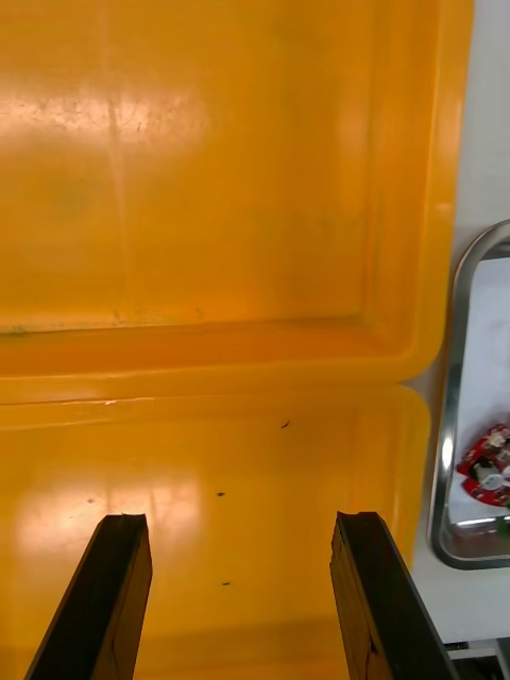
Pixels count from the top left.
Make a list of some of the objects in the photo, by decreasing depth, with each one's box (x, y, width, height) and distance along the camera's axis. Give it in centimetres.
- silver metal tray: [429, 220, 81, 350], 32.1 cm
- yellow plastic tray: [0, 386, 428, 294], 31.0 cm
- red snack packet: [457, 424, 53, 83], 30.5 cm
- yellow plastic tray: [0, 0, 471, 401], 25.2 cm

